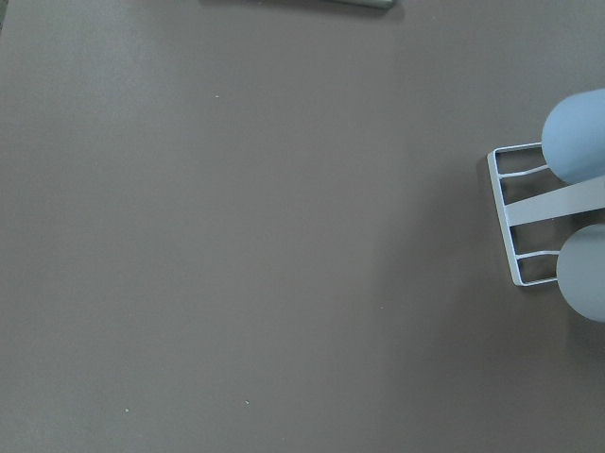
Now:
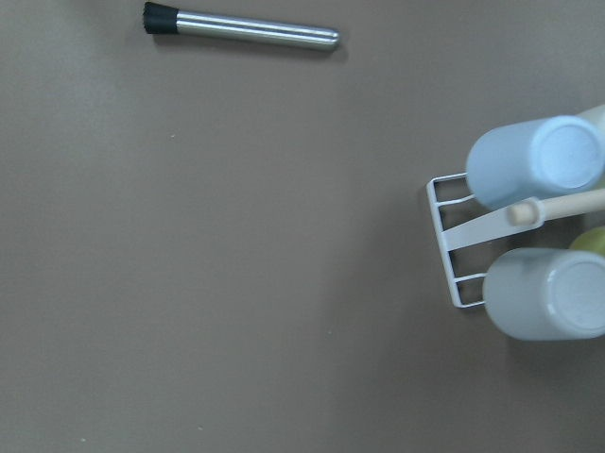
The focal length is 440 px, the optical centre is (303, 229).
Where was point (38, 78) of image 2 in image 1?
[73, 31]
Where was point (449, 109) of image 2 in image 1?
[512, 74]
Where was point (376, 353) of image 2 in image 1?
[431, 331]
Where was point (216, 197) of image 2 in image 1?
[264, 163]
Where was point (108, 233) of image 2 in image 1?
[149, 199]
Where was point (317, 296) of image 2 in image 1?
[369, 270]
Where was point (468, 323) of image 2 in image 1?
[527, 302]
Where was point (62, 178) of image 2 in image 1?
[100, 139]
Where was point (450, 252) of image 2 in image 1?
[511, 227]
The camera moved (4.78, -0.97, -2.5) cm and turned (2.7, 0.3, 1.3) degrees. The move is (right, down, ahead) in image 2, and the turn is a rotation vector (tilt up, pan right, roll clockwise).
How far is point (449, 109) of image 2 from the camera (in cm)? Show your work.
In image 1: (512, 74)
Lens distortion: small
With the camera's turn undone = (512, 74) rotated by (-2.7, -0.3, -1.3) degrees = (503, 93)
Shift in x = 503 - 449 = 54 px
Pixels from centre = 503 - 303 = 200 px
Depth = (focal length * move right - pixels from centre * move ahead) / shift = (440 * 4.78 - 200 * (-2.5)) / 54 = (2103.2 - (-500)) / 54 = 2603.2 / 54 = 48.2 cm
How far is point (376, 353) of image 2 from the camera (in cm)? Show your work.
In image 1: (431, 331)
Lens distortion: small
With the camera's turn undone = (431, 331) rotated by (-2.7, -0.3, -1.3) degrees = (433, 350)
Shift in x = 433 - 376 = 57 px
Pixels from centre = 433 - 303 = 130 px
Depth = (focal length * move right - pixels from centre * move ahead) / shift = (440 * 4.78 - 130 * (-2.5)) / 57 = (2103.2 - (-325)) / 57 = 2428.2 / 57 = 42.6 cm
